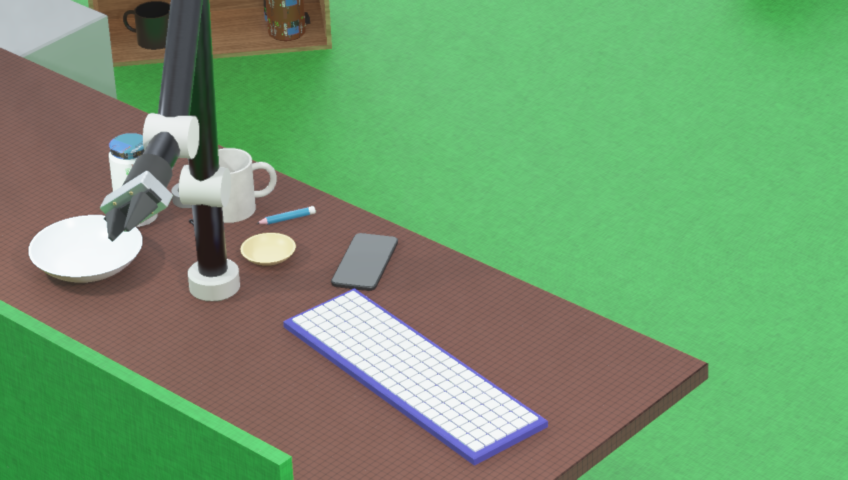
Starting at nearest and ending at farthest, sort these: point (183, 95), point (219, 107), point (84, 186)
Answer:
point (183, 95), point (84, 186), point (219, 107)

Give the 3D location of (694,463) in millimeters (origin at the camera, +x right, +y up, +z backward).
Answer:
(481, -398, -4377)

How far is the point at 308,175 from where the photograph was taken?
5.265m

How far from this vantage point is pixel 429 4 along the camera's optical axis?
233.28 inches

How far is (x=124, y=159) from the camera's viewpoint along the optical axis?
3.751m

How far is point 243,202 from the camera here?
3.815 meters

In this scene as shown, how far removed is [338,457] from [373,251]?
50.0 centimetres

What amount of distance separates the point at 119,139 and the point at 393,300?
1.675 feet

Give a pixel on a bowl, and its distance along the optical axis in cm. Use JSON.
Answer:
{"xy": [83, 250], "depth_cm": 376.2}

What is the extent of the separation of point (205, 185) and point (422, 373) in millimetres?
423

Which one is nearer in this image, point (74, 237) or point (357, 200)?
point (74, 237)

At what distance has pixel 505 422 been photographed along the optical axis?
3.335 m

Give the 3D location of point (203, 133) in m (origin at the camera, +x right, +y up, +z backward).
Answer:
(-0.315, 0.152, -3.510)

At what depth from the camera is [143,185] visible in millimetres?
3185

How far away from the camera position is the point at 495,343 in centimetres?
352.3

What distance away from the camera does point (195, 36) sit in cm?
336.4

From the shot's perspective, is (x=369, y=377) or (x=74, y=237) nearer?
(x=369, y=377)

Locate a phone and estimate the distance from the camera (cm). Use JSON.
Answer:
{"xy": [364, 262], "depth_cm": 370.0}

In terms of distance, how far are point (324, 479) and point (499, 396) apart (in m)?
0.283
